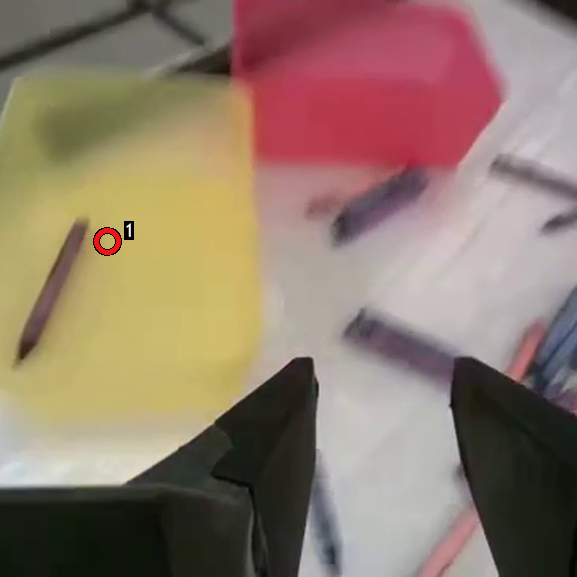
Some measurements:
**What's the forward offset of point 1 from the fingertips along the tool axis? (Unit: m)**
The gripper's remaining advance to be level with point 1 is 0.211 m.

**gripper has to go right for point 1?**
no

